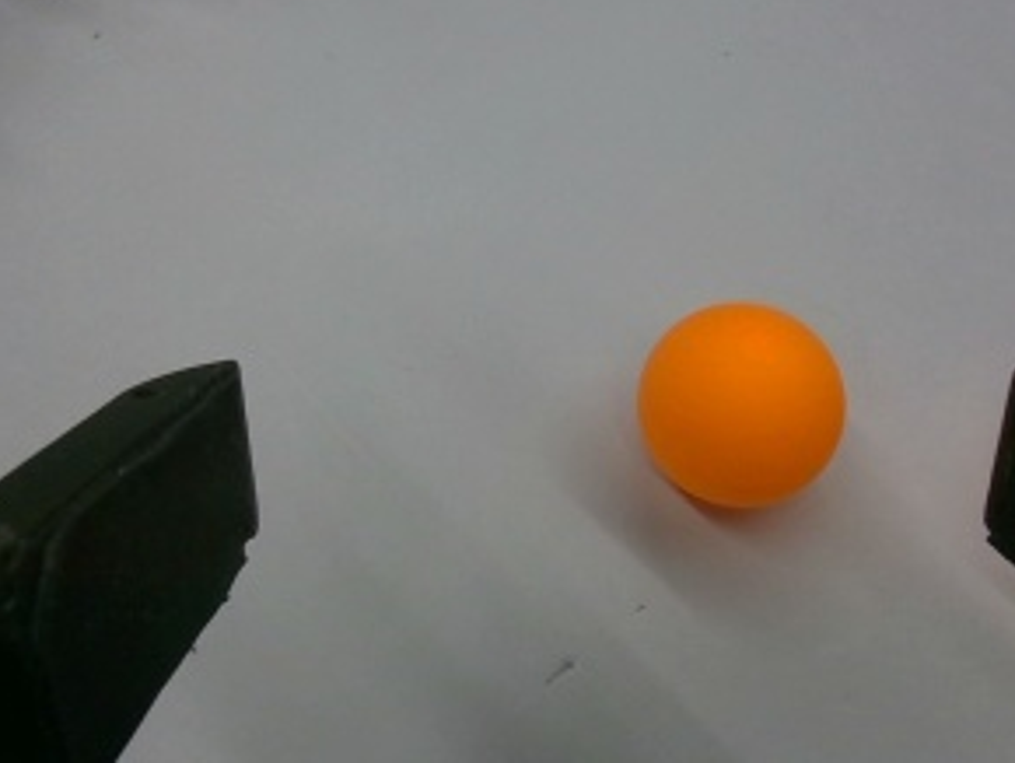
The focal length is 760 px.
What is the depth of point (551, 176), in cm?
21.9
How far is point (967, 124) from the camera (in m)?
0.243
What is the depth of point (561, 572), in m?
0.151
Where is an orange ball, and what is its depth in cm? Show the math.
Pixel: (740, 383)
Edge pixels: (638, 406), (845, 406)
Size in pixels = 845 - 638 = 207 px
Real size: about 3.8 cm
Depth = focal length * real size / size in pixels = 760 * 3.8 / 207 = 14.0 cm
